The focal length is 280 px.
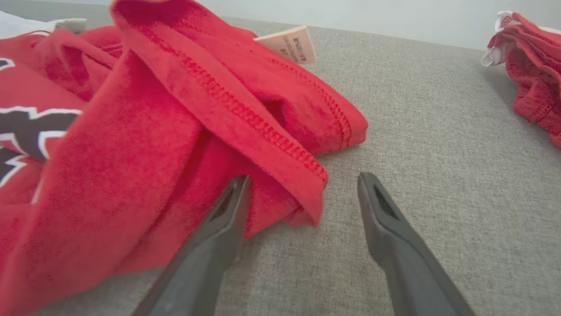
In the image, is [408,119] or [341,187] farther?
[408,119]

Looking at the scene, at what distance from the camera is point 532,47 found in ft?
0.57

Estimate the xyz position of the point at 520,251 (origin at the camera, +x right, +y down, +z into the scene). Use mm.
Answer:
(111, 43, 112)

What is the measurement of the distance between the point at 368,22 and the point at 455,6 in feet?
0.41

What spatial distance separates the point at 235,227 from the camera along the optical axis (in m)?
0.09

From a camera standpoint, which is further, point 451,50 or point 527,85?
point 451,50

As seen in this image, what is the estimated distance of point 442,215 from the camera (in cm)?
12.7

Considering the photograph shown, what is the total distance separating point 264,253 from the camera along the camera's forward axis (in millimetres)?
120

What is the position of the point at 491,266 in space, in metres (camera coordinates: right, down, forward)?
(0.093, 0.048, 0.109)

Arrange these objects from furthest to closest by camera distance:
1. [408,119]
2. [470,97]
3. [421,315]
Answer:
[470,97] → [408,119] → [421,315]

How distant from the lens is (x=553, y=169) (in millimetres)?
145

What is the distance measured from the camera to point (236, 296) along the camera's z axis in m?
0.11

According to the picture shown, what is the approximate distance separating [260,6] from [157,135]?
17.24 inches

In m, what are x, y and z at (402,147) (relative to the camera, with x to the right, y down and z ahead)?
(0.073, -0.006, 0.159)

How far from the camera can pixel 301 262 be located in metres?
0.12

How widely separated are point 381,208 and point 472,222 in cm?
7.0

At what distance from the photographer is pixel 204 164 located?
112mm

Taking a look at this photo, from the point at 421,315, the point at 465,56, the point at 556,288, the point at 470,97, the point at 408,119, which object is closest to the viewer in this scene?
the point at 421,315

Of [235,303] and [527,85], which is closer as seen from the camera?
[235,303]

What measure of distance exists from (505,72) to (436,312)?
0.27m

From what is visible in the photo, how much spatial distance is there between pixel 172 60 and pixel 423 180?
0.423ft

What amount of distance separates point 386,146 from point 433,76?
0.11 m

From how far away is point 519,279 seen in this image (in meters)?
0.10
